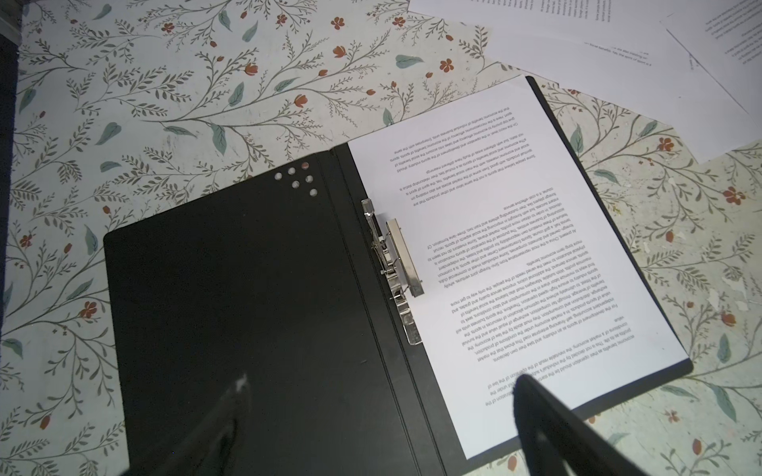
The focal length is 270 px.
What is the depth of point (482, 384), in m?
0.24
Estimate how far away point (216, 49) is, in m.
0.32
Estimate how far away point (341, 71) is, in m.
0.31
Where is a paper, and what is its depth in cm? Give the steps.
Position in the image: (535, 301)
Edges: (409, 300), (601, 211)
Span in pixels = √((601 - 409)² + (300 - 211)²) = 212 px
True span ≈ 20.7 cm
Distance from the camera = focal length × true span / span in pixels = 270 × 20.7 / 212 = 26.4 cm
